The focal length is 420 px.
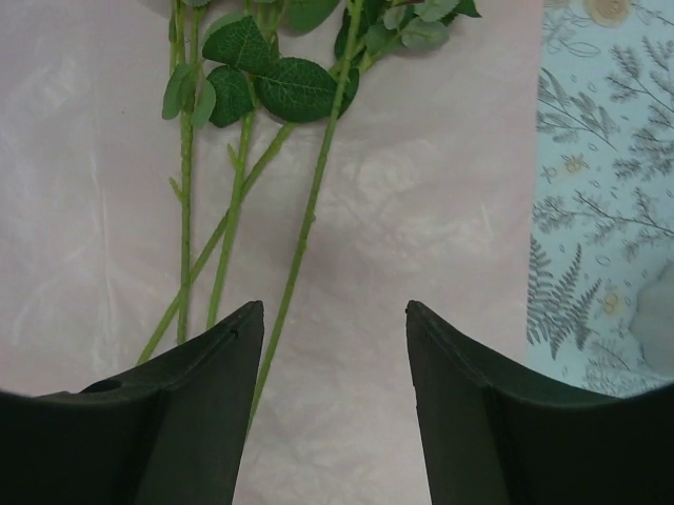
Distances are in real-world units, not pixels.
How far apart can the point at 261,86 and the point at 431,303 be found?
0.17 m

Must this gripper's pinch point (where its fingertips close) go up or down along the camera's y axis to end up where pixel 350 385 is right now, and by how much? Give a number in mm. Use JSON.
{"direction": "down", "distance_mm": 65}

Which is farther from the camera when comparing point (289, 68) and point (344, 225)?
point (344, 225)

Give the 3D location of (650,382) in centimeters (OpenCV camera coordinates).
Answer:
(21.5, 8.6, 28.0)

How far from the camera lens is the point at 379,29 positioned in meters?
0.23

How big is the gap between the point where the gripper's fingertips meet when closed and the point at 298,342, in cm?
12.6

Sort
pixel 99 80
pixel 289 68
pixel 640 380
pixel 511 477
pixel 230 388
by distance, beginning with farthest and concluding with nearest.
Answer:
1. pixel 640 380
2. pixel 99 80
3. pixel 289 68
4. pixel 230 388
5. pixel 511 477

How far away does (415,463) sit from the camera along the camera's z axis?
28.0 cm

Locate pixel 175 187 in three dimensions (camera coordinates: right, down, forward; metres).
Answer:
(-0.099, -0.043, 0.252)

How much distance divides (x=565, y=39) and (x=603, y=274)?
0.15 metres

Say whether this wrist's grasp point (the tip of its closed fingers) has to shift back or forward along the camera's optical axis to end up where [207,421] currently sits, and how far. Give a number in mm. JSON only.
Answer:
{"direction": "back", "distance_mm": 64}

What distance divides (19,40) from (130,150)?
0.09 m

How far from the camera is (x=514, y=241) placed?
0.874 ft

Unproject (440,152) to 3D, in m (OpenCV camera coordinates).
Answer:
(0.065, -0.066, 0.259)

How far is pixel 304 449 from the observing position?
0.905 ft

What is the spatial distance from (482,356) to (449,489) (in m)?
0.03

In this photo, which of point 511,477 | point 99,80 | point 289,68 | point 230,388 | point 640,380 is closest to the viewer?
point 511,477

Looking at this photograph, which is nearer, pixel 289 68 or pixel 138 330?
pixel 289 68

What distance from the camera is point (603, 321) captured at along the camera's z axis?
0.901ft

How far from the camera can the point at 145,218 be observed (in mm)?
256

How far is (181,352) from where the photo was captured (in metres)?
0.09

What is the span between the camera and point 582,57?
25.6cm

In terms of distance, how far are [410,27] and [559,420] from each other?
0.763ft

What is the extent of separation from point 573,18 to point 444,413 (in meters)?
0.27

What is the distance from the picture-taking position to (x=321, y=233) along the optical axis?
0.26m

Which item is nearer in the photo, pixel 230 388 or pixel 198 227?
pixel 230 388

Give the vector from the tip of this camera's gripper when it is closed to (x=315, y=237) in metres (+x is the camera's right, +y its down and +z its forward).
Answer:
(-0.012, -0.032, 0.112)
